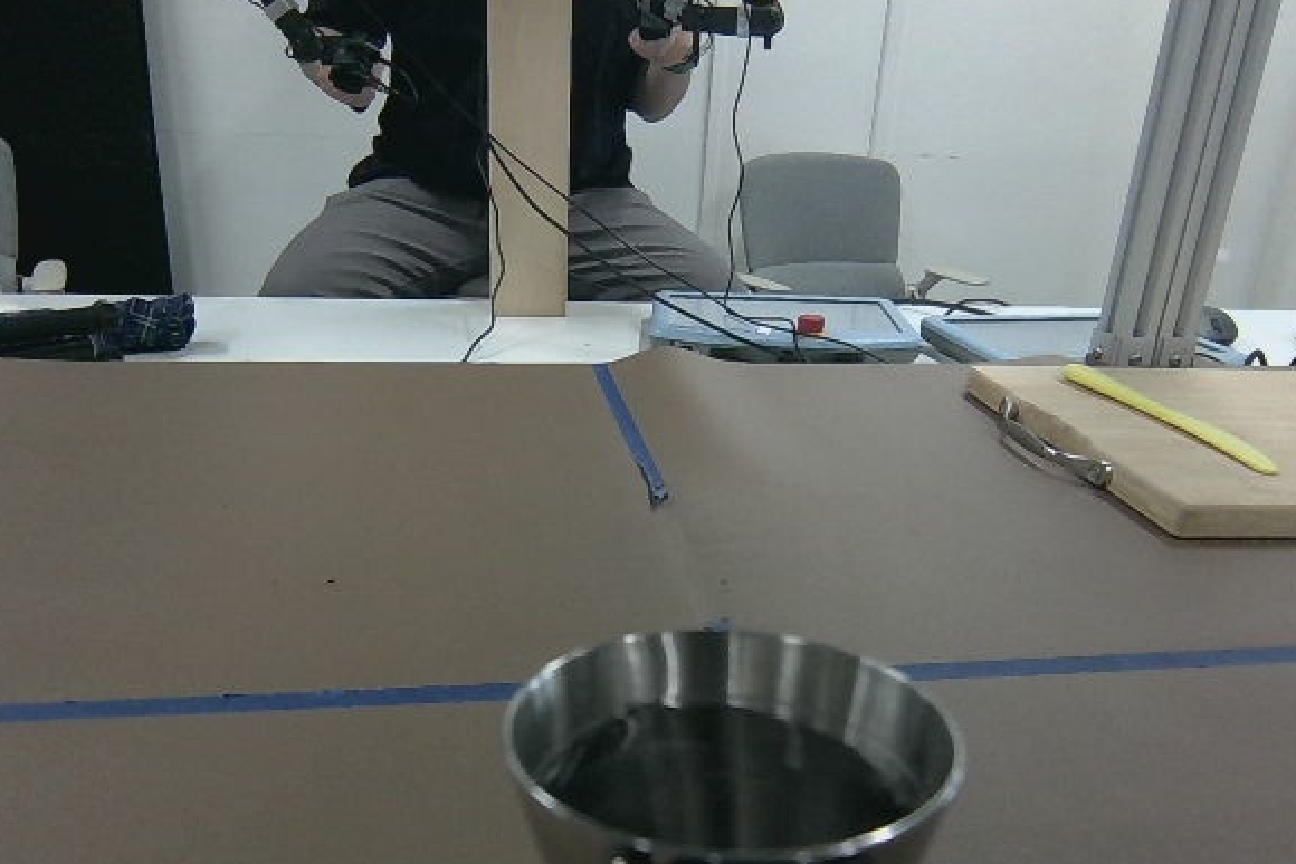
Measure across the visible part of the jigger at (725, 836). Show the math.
Physical size ≈ 6.4 cm
Endpoints: (535, 836), (928, 836)
Apparent size = 928 − 535 = 393 px
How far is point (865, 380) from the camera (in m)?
0.70
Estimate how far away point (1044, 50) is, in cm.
255.9
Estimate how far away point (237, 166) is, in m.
2.33
